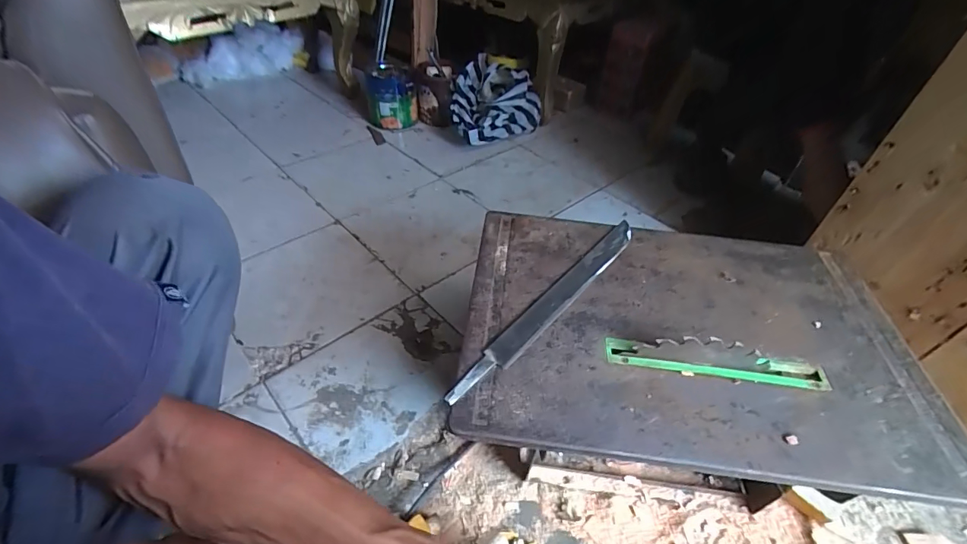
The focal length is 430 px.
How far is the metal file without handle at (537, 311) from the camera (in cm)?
51.2
